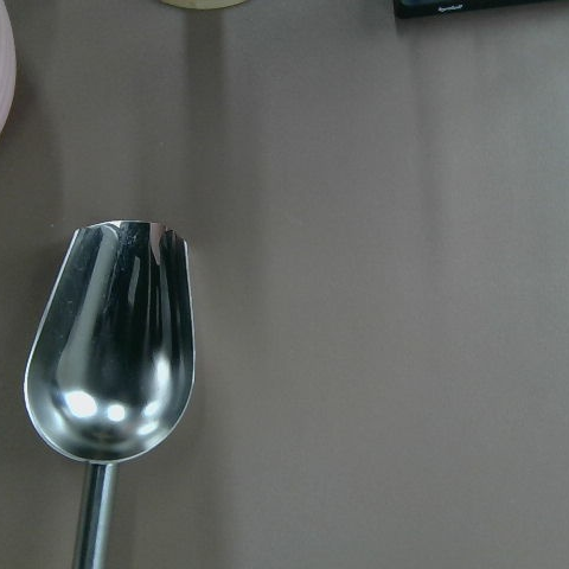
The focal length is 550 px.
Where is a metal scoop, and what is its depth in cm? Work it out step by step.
Position in the image: (109, 364)
Edge pixels: (28, 367), (180, 417)
Apparent size = sqrt((180 - 28)**2 + (417 - 367)**2) = 160 px
Actual size ~ 9.4 cm
Distance from the camera = focal length * actual size / apparent size = 550 * 9.4 / 160 = 32.3 cm
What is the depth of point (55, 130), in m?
0.363
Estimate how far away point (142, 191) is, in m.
0.363
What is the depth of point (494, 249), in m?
0.366
